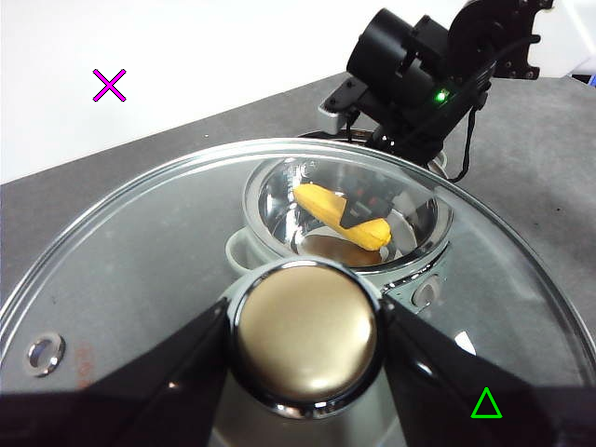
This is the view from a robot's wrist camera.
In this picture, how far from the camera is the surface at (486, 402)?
68 mm
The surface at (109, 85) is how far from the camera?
706 mm
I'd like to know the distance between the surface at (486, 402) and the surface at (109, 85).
773 mm
